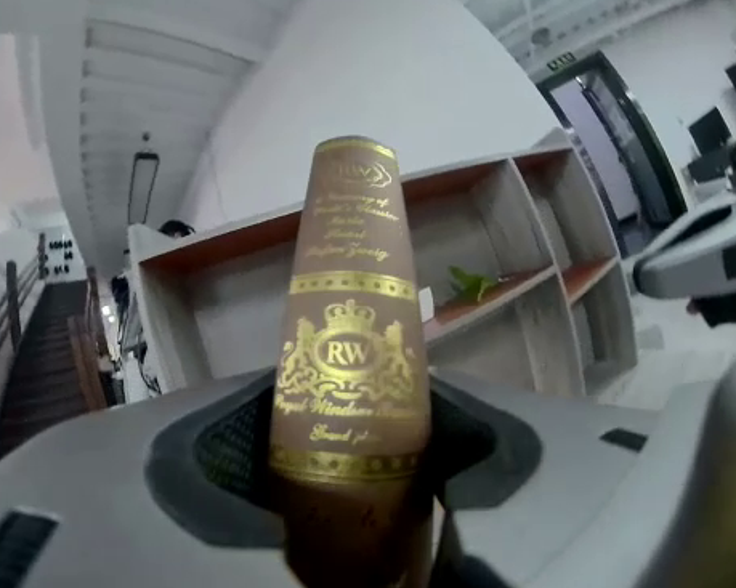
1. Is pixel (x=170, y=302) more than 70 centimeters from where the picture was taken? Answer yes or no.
No
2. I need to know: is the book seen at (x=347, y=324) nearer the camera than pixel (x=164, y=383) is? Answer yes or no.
Yes
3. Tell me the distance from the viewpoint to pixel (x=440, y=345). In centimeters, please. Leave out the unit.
45.7
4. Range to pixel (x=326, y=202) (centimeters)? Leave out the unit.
10.3
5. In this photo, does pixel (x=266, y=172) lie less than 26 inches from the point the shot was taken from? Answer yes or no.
No
